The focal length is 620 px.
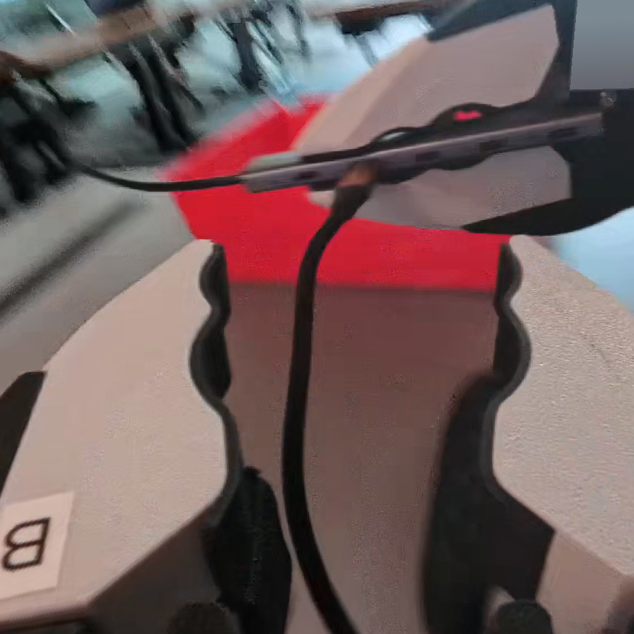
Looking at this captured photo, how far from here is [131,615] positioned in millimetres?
66

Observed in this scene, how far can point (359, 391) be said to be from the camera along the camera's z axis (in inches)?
15.42

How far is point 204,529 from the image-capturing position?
0.232ft

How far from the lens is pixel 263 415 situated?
15.51 inches

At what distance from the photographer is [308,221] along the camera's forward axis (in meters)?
0.471

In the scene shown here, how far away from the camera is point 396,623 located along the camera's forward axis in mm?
262

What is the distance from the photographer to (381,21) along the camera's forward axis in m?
1.768

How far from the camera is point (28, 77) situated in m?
2.366

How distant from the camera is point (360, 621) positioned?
0.267 meters
